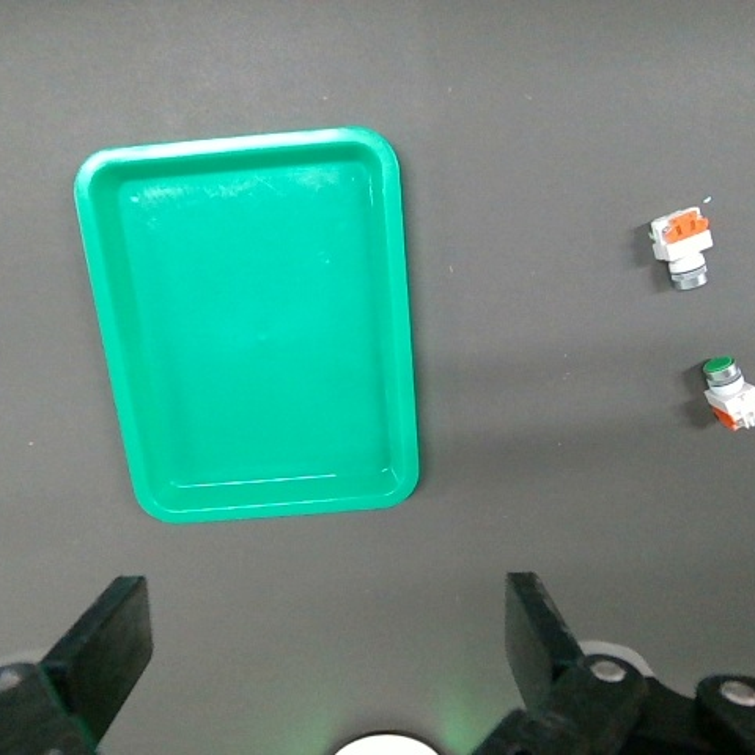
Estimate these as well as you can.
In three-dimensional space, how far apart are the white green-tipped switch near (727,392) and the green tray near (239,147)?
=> Approx. 18.4 inches.
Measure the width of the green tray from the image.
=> Approx. 10.5 inches.
